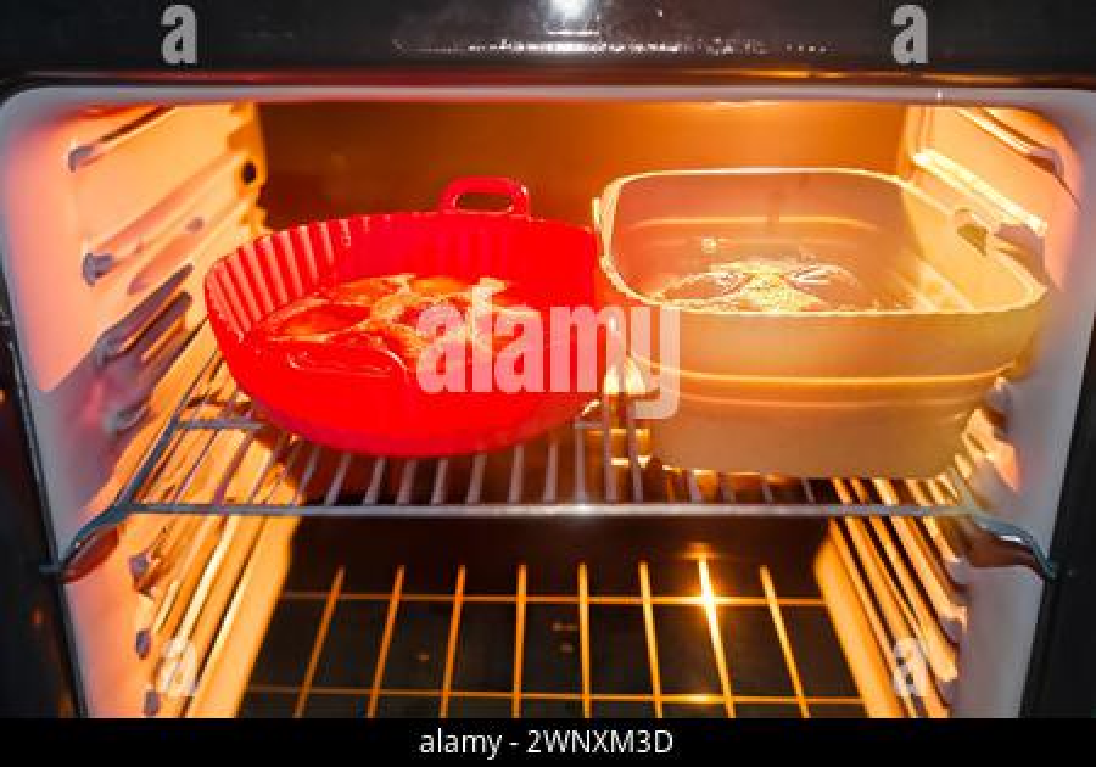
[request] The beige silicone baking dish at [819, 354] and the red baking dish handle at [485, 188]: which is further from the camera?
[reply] red baking dish handle
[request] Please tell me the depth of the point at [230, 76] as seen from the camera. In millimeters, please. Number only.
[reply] 570
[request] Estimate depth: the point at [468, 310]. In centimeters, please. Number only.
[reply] 71.3
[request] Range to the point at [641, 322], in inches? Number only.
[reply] 24.8
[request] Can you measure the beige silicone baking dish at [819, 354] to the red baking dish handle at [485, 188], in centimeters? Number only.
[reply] 21.6
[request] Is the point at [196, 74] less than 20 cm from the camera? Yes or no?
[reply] No.
